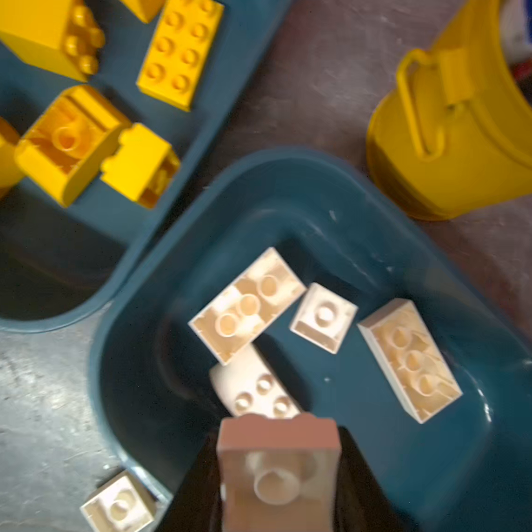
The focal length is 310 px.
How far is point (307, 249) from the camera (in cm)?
20.8
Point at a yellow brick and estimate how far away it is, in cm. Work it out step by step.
Pixel: (175, 55)
Edges: (152, 39), (206, 58)
Size in the image = sqrt((206 - 152)^2 + (58 - 39)^2) = 57 px
True size ≈ 3.3 cm
Depth = focal length * true size / size in the image = 310 * 3.3 / 57 = 17.9 cm
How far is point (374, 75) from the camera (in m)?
0.215
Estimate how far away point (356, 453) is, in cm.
7.3
